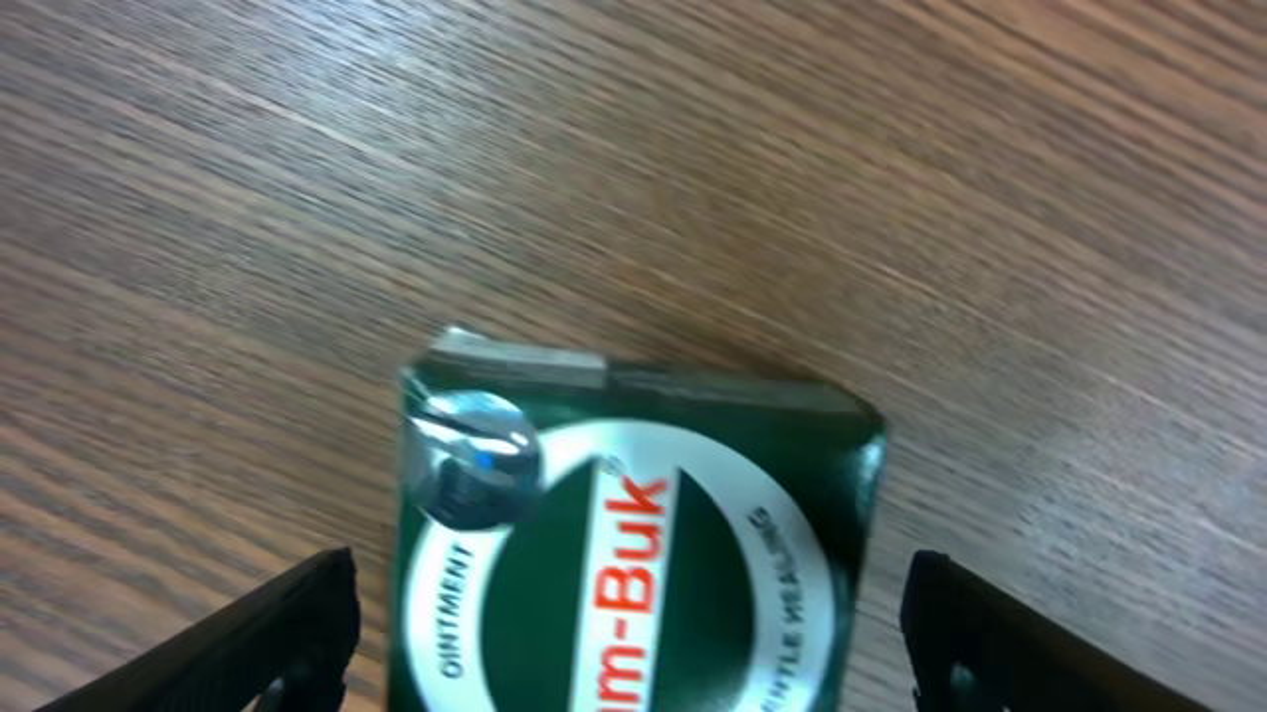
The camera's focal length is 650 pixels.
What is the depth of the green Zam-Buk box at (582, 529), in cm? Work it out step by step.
Real size ≈ 5.9 cm
Edge pixels: (400, 519), (863, 545)
Apparent size = √((863 - 400)² + (545 - 519)²) = 464 px
Distance from the camera = focal length · real size / apparent size = 650 · 5.9 / 464 = 8.3 cm
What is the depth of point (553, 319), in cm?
10.2
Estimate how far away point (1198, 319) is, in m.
0.105
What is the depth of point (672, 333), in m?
0.103
